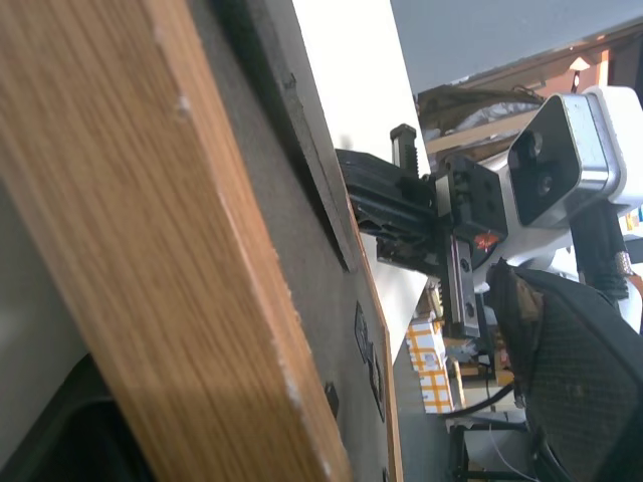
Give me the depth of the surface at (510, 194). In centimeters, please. 16.8 centimetres
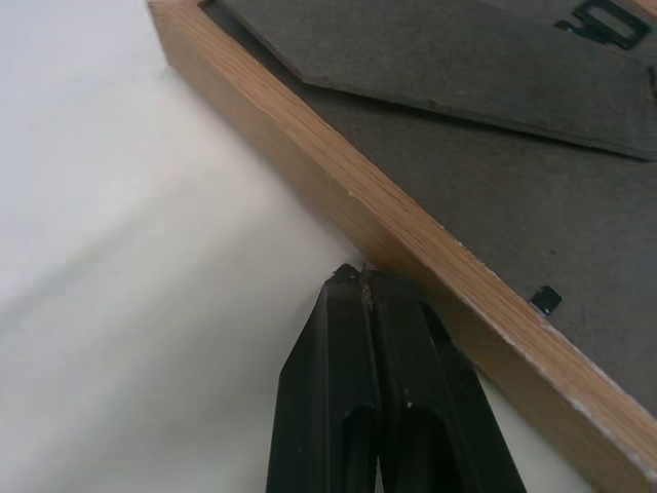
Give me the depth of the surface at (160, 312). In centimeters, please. 9.7 centimetres
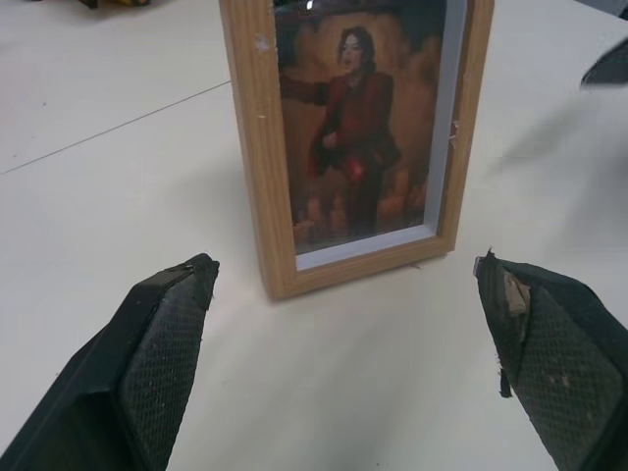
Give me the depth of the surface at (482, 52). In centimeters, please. 16.5 centimetres
